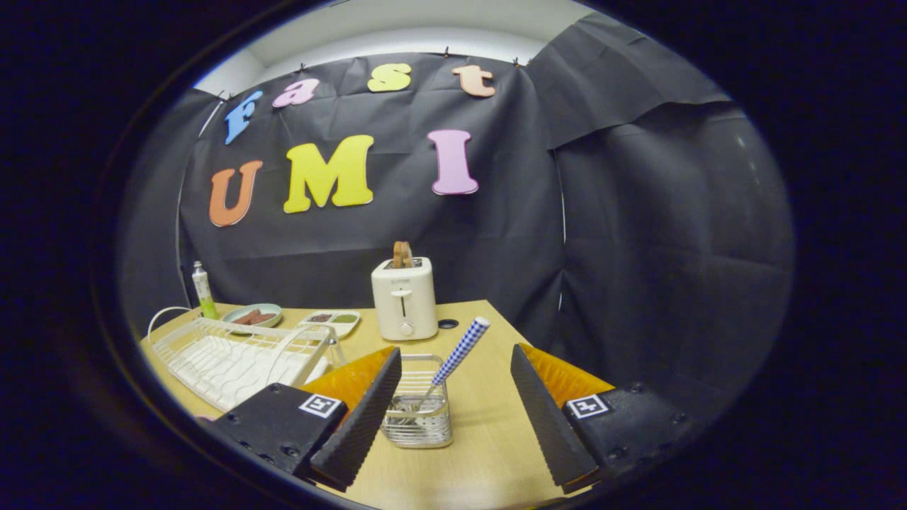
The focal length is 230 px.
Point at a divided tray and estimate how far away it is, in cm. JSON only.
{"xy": [330, 320], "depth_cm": 51.6}
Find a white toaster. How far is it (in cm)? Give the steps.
Location: (405, 301)
Opposite edges: (373, 301), (434, 295)
Apparent size = √((434 − 373)² + (301 − 295)²) = 61 px
Real size ≈ 12.0 cm
Depth = focal length × real size / apparent size = 230 × 12.0 / 61 = 45.2 cm
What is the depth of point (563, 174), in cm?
76.6
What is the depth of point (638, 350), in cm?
45.0
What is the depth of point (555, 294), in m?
0.858
